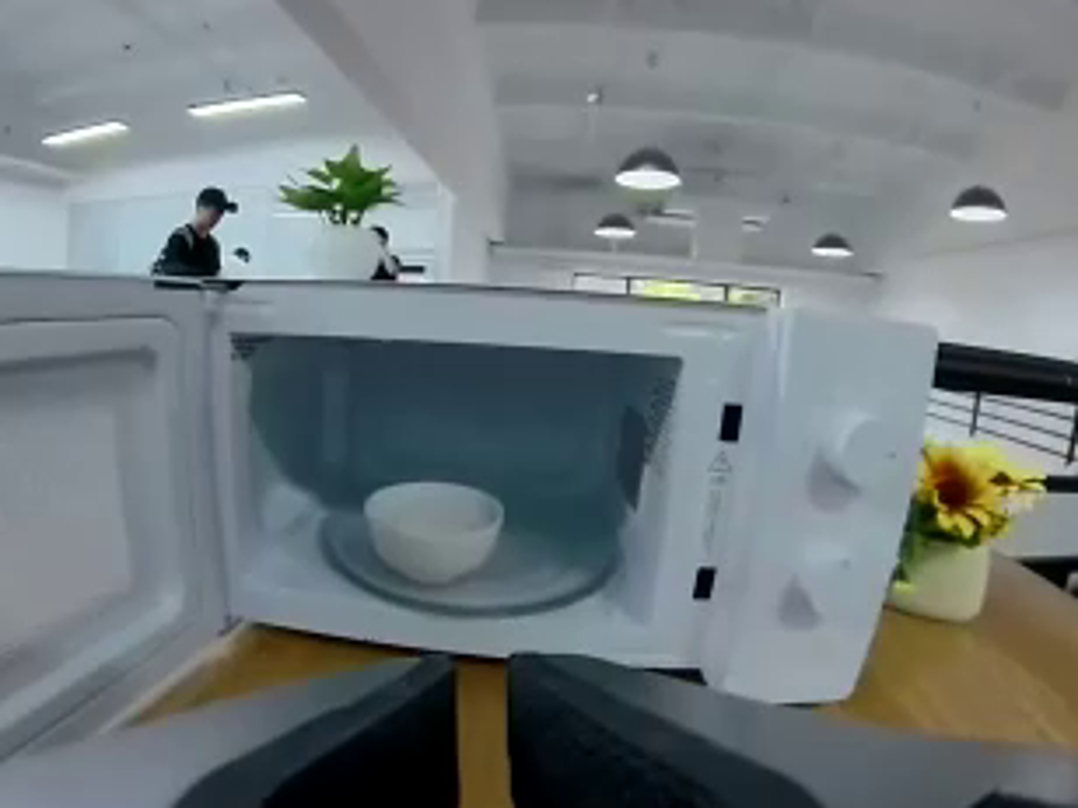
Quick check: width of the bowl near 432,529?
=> 8.9 centimeters
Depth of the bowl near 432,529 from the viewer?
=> 38.3 centimeters
